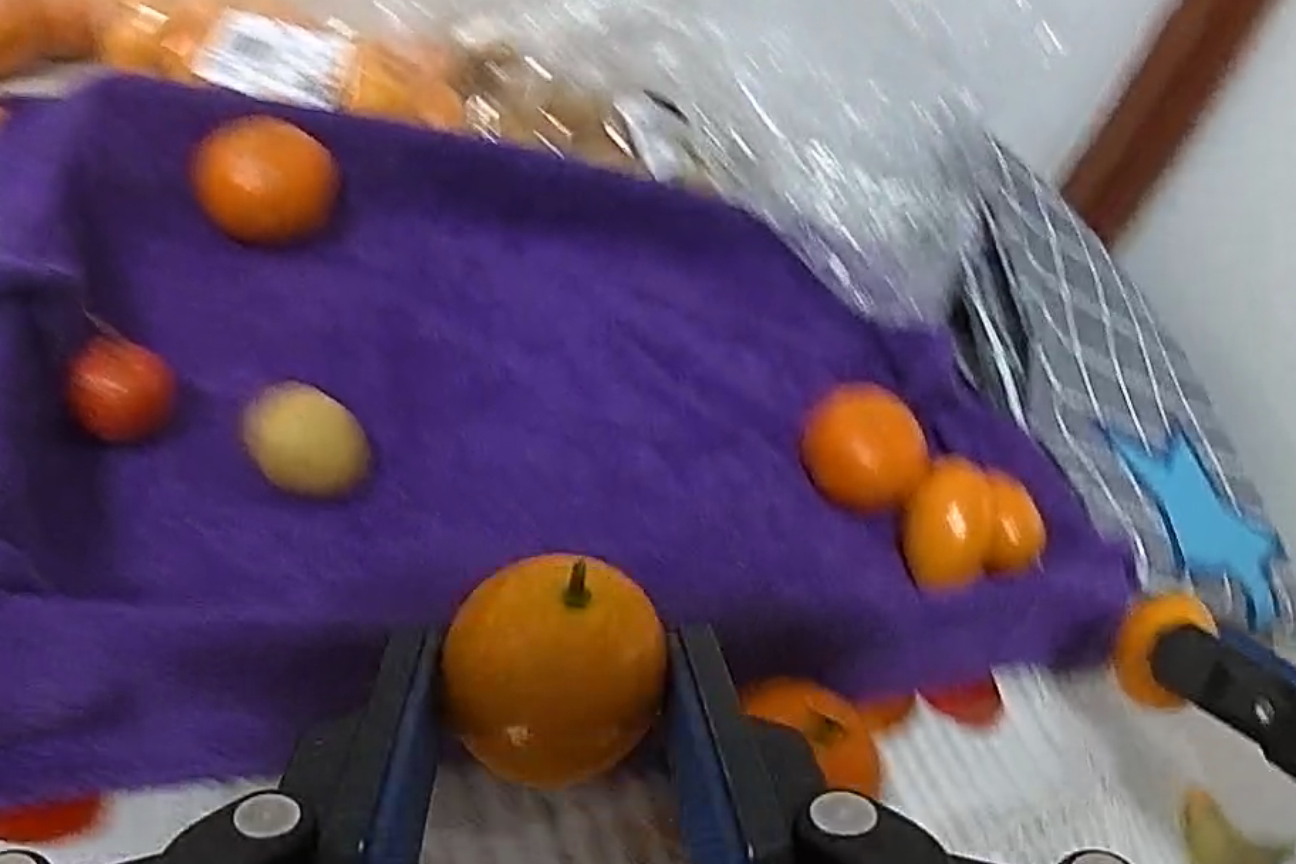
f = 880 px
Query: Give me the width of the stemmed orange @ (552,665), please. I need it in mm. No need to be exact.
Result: Measured across, the stemmed orange @ (552,665) comes to 29 mm.
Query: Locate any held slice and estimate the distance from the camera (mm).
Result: I don't see any held slice in this image.
